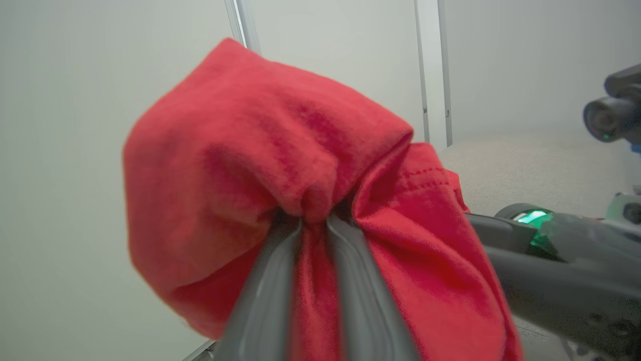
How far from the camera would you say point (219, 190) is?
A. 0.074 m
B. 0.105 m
A
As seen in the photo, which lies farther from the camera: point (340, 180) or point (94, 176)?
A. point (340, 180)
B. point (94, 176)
B
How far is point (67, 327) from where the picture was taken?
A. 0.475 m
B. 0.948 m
A
